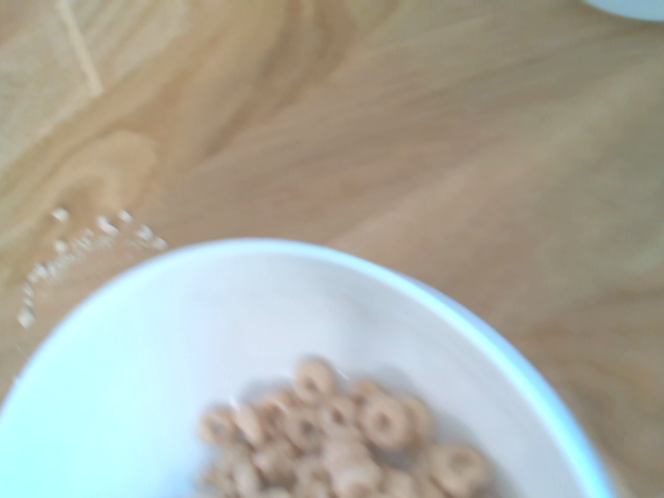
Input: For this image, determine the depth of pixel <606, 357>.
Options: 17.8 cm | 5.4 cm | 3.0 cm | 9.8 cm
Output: 17.8 cm
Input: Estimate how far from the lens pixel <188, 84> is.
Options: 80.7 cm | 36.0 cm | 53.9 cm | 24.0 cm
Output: 24.0 cm
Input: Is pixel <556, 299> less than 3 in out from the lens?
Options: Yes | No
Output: No
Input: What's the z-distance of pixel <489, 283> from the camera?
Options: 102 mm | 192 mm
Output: 192 mm
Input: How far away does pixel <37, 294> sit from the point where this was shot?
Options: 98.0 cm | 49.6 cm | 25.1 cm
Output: 25.1 cm
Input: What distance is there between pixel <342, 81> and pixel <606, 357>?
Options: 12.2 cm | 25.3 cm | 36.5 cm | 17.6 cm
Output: 12.2 cm
